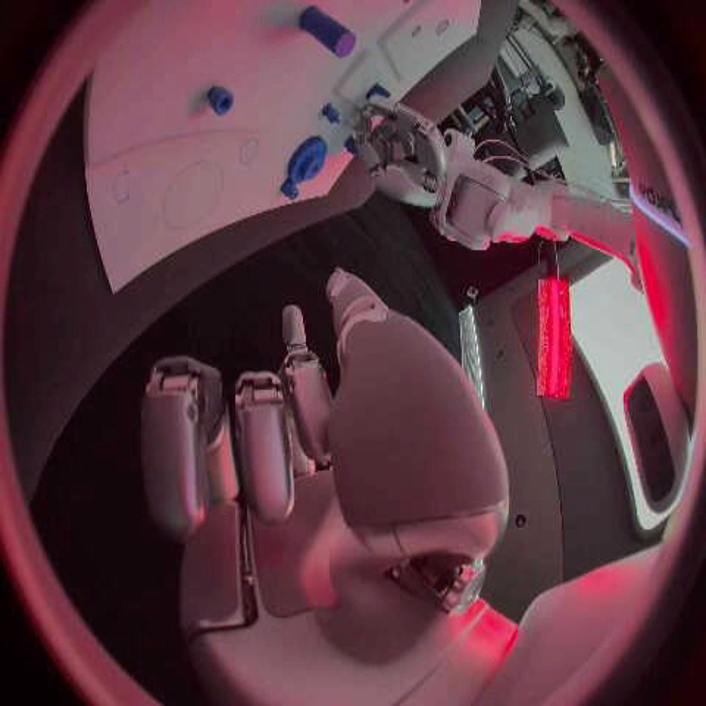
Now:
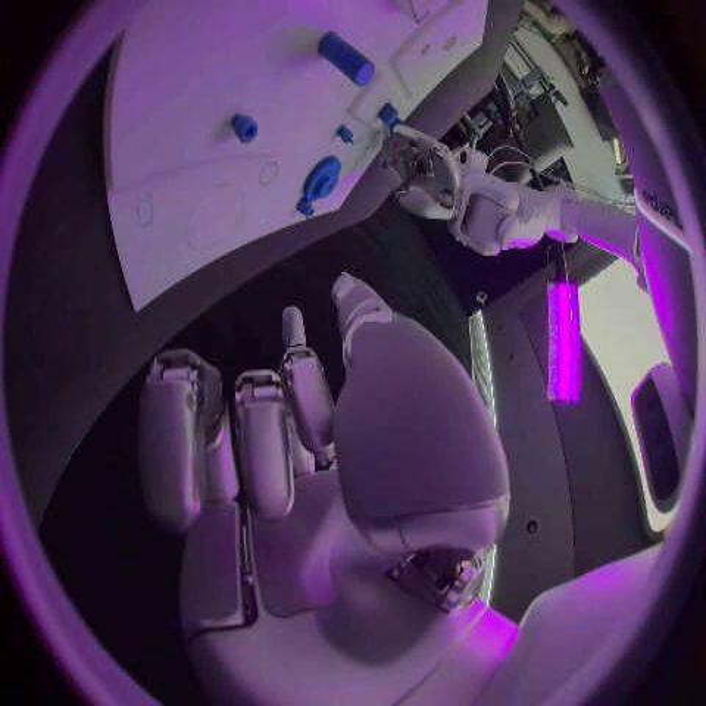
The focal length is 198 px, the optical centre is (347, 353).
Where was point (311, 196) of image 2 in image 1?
[295, 178]
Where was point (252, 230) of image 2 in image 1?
[233, 210]
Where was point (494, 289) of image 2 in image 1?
[485, 285]
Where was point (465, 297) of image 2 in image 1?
[456, 293]
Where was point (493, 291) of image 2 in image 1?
[483, 288]
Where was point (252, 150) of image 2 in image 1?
[230, 125]
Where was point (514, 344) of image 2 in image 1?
[503, 341]
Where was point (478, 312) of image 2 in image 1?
[469, 307]
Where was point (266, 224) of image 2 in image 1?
[248, 205]
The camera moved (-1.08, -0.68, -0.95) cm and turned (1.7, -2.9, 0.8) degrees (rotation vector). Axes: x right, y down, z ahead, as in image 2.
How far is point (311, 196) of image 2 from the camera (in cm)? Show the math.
In image 1: (295, 178)
Lens distortion: too large to triangulate
Depth by eye ≈ 23.5 cm
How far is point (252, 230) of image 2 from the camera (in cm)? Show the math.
In image 1: (233, 210)
Lens distortion: too large to triangulate
Depth by eye ≈ 20.8 cm
